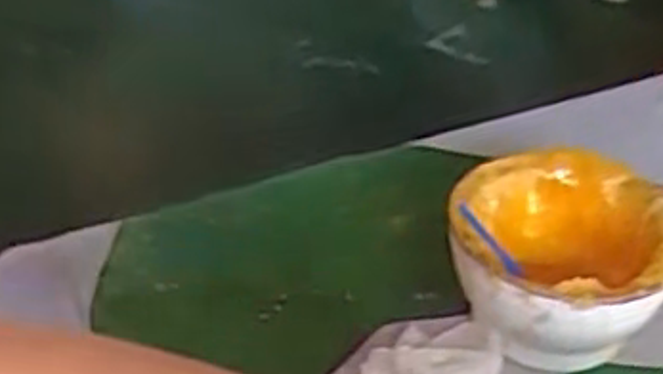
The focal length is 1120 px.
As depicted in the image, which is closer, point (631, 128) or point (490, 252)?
point (490, 252)

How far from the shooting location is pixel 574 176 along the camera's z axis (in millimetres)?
503

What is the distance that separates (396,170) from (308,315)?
102mm

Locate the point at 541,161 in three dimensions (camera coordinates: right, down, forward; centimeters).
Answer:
(9.6, -1.2, 50.7)

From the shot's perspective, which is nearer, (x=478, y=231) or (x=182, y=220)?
(x=478, y=231)

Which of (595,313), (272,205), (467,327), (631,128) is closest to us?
(595,313)

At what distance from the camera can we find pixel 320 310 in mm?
513

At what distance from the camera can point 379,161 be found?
23.14 inches

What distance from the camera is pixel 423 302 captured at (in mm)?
509

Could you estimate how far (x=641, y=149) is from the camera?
0.623 meters

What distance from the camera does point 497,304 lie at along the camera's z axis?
447 mm

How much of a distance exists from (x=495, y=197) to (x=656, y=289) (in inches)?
3.58

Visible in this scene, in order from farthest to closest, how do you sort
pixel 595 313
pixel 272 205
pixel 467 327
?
pixel 272 205 > pixel 467 327 > pixel 595 313

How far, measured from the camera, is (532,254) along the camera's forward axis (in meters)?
0.520

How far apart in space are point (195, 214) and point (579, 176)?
18.5 cm

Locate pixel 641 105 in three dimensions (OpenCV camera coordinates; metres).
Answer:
(0.183, -0.048, 0.655)

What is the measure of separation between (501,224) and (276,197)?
0.119 metres

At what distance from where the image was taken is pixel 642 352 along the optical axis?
482 mm

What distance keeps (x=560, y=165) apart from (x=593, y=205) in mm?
24

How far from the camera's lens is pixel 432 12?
224.0 centimetres

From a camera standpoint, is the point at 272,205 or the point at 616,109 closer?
the point at 272,205

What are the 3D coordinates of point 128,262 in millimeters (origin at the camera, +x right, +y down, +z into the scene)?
(-98, 37, 544)

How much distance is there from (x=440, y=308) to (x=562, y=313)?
0.078 meters
